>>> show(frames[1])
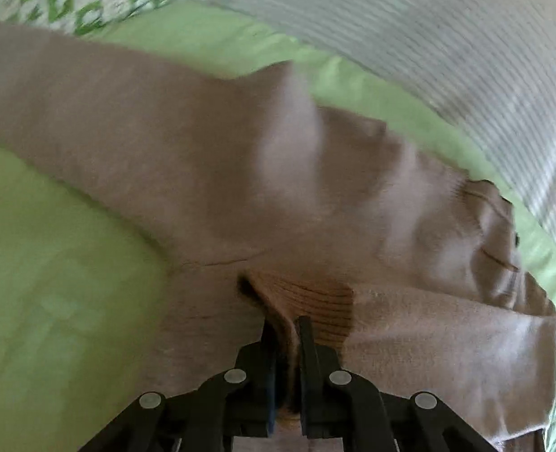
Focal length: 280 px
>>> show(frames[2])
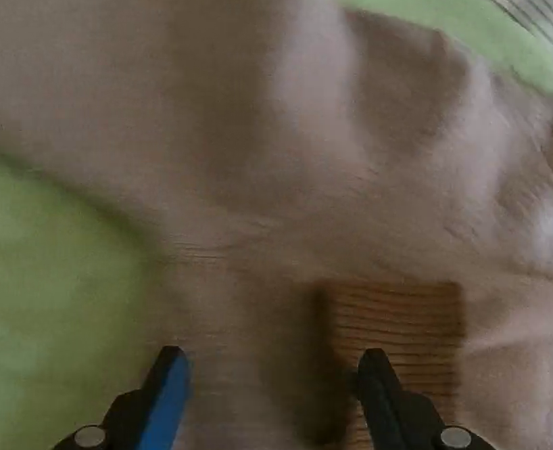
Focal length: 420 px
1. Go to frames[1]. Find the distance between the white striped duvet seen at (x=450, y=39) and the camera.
19.4 centimeters
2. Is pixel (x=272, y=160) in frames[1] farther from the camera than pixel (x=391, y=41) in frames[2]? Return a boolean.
false
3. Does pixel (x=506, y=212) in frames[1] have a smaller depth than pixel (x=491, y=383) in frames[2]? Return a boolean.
false
